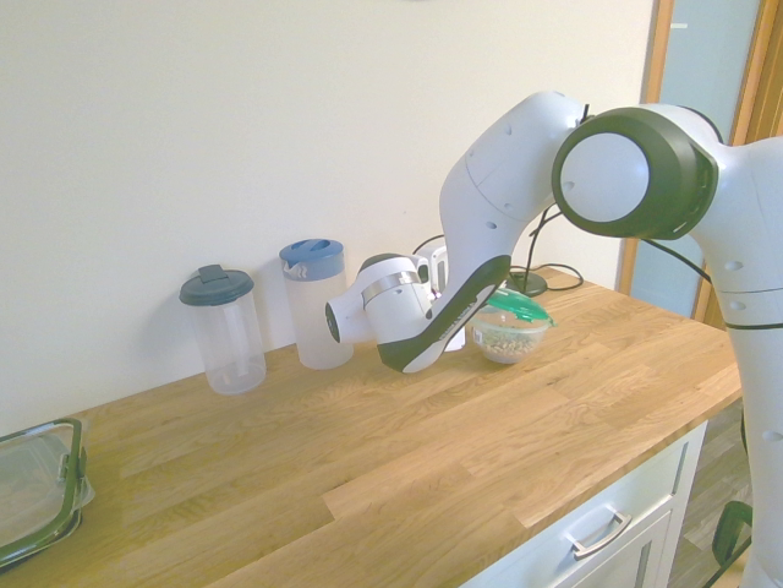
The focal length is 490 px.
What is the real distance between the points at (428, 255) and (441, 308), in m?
0.23
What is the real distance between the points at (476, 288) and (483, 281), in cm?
1.3
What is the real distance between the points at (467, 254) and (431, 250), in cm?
28.5
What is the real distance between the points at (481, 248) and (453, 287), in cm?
6.5
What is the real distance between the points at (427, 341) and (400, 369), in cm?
7.4
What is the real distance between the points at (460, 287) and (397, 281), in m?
0.14
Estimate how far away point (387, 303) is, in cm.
69.5
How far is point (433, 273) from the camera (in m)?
0.83
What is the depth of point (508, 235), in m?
0.54
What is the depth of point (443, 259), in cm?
85.0
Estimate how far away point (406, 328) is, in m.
0.68
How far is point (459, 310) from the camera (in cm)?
59.8
